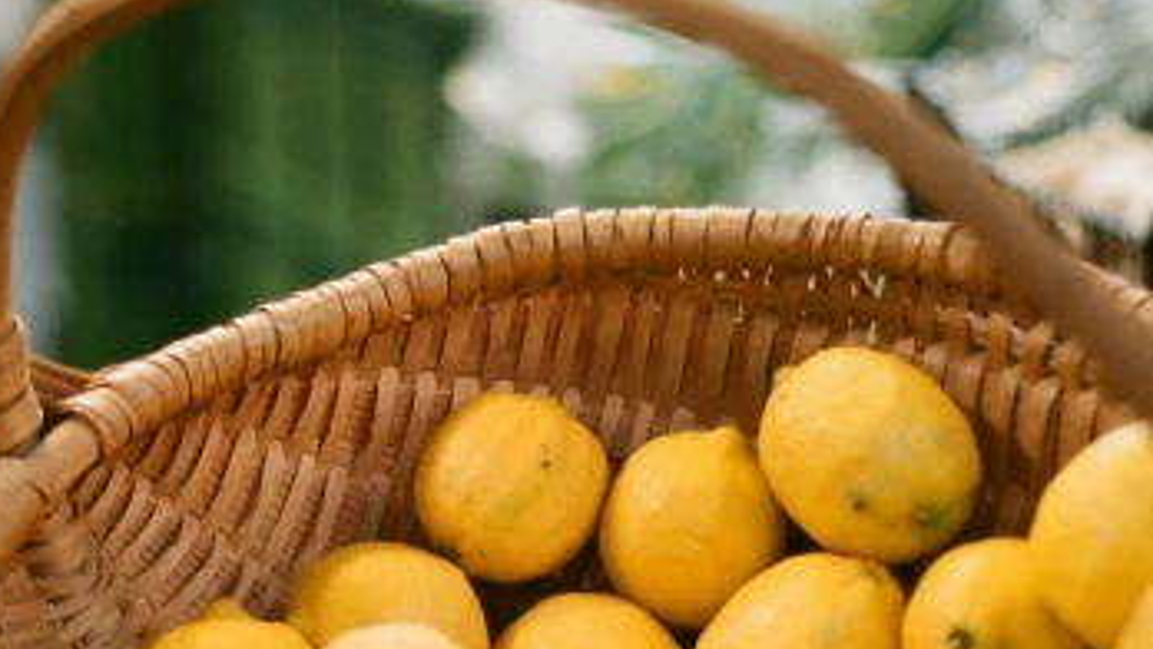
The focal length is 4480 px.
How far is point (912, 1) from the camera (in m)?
2.958
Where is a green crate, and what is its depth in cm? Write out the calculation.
Pixel: (240, 137)
Endpoints: (64, 236), (475, 4)
Size in pixels = √((475 − 64)² + (236 − 4)²) = 472 px
Actual size ≈ 38.7 cm
Distance = focal length × actual size ÷ size in pixels = 4480 × 38.7 ÷ 472 = 367.3 cm
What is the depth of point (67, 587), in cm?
204.2
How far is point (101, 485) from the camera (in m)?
2.055
